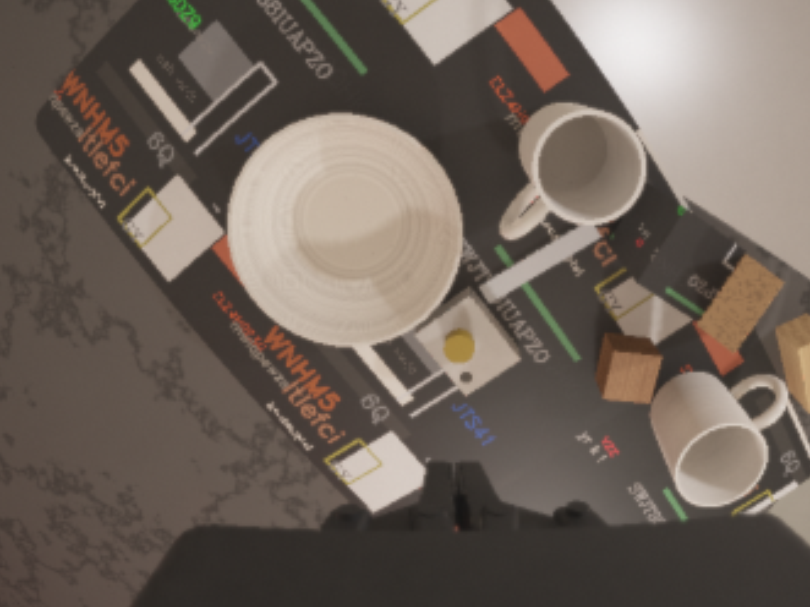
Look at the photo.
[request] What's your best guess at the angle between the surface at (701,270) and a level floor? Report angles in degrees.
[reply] about 0 deg
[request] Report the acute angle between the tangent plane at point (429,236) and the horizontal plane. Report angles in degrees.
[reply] about 42 deg
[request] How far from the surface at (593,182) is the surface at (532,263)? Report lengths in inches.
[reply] about 3.0 inches
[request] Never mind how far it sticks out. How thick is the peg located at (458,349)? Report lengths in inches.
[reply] about 0.9 inches
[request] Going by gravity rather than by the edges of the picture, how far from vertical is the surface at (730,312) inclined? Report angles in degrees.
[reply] about 62 deg
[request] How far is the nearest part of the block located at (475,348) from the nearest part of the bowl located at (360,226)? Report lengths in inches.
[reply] about 0.8 inches
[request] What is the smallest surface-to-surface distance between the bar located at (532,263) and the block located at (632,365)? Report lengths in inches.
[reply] about 2.8 inches
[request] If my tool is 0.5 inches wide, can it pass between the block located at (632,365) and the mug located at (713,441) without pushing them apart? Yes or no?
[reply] yes
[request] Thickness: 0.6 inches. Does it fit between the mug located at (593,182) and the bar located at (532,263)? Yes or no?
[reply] yes
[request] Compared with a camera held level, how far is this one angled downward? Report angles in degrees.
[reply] about 69 deg
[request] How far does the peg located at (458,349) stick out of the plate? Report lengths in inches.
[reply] about 0.5 inches
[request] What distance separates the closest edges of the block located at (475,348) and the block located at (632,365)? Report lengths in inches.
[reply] about 2.6 inches
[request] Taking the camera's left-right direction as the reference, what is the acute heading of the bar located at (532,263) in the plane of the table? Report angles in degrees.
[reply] about 34 deg
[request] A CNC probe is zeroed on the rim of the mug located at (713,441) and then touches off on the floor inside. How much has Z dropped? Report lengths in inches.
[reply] about 3.4 inches
